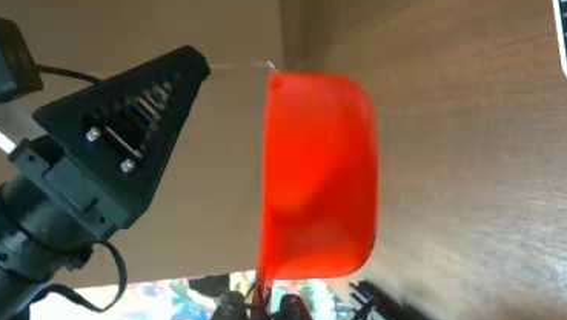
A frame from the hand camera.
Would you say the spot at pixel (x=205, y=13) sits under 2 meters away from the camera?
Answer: Yes.
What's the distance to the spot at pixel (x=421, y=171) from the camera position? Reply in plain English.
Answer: Looking through the camera, the spot at pixel (x=421, y=171) is about 0.48 meters away.
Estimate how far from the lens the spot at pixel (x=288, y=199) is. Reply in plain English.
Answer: The range from the camera to the spot at pixel (x=288, y=199) is 0.11 meters.
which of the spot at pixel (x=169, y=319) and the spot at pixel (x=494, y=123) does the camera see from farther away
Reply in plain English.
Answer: Seen from the camera, of the spot at pixel (x=169, y=319) and the spot at pixel (x=494, y=123) the further one is the spot at pixel (x=169, y=319).
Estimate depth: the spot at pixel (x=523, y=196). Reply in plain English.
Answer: From where the picture was taken, the spot at pixel (x=523, y=196) is about 0.34 meters away.
